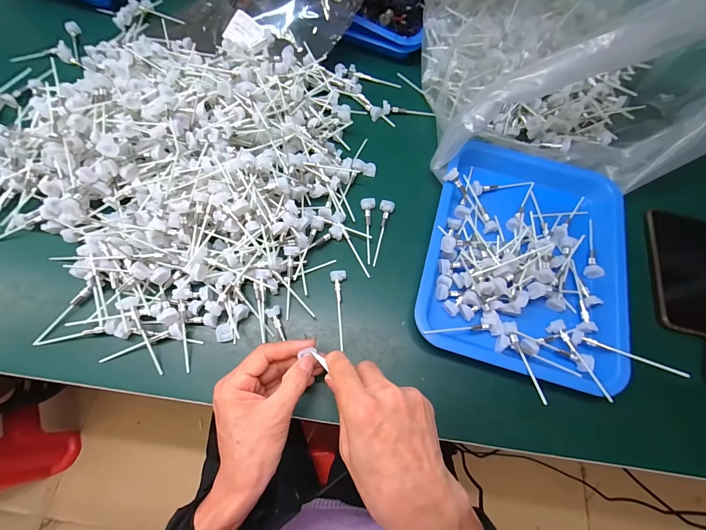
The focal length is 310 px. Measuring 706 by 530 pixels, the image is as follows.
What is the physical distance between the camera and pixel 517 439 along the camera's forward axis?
0.32 m

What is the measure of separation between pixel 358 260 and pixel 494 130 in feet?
0.96

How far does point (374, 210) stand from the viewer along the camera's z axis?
0.41 meters

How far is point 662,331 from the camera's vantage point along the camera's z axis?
0.38 meters

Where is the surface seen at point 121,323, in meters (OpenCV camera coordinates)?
(-0.245, 0.061, 0.330)

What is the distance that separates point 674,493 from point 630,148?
1.31m

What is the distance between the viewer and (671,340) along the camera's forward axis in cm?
37.1

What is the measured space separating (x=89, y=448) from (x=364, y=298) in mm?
1111

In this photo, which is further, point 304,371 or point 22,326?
point 22,326

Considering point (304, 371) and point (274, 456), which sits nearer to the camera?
point (274, 456)

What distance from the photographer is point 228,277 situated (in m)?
0.34

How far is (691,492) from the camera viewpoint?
1.03 m

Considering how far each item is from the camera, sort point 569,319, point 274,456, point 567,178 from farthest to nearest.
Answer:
1. point 567,178
2. point 569,319
3. point 274,456

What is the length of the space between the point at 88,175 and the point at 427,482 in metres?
0.46

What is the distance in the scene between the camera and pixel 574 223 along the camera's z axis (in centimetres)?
43.0

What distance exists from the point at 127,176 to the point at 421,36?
1.514ft

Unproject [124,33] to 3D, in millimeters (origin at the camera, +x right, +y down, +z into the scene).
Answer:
(-383, -388, 523)

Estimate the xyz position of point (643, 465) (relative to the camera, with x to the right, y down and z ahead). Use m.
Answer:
(0.304, 0.210, 0.326)

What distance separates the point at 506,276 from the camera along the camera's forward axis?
1.115 ft

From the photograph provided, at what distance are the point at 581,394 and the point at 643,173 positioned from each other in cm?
28.9

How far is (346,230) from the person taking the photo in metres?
0.39

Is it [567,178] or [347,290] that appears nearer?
[347,290]

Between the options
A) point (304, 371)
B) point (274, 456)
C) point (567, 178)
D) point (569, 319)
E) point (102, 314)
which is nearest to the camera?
point (274, 456)
